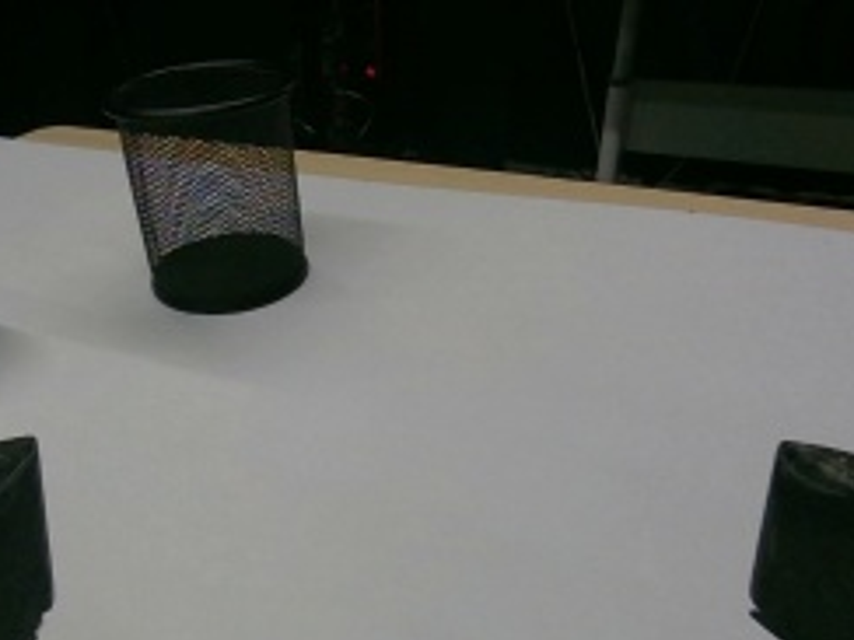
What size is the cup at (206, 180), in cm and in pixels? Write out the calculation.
Physical span ≈ 12.7 cm
Opposite edges: (196, 63), (219, 314)
Apparent span = √((219 − 196)² + (314 − 63)²) = 252 px
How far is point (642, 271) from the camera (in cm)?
37.7
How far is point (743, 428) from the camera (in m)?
0.278
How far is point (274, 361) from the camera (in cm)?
33.8
